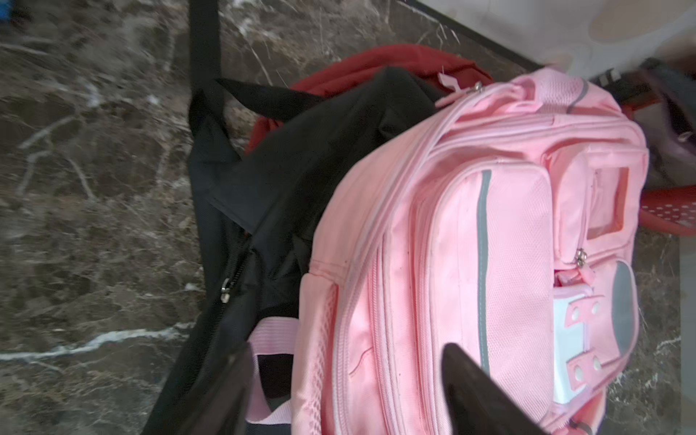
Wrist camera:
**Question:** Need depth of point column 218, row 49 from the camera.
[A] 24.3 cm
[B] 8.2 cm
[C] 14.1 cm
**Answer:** [A]

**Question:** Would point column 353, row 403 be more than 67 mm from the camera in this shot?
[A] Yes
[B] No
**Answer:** [A]

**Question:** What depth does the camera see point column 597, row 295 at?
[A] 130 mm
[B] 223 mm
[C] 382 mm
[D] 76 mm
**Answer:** [B]

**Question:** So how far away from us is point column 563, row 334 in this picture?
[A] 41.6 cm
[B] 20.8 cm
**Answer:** [B]

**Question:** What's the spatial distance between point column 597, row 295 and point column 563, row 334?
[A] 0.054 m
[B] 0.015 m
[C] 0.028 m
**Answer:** [A]

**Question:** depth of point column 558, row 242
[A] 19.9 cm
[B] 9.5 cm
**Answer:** [A]

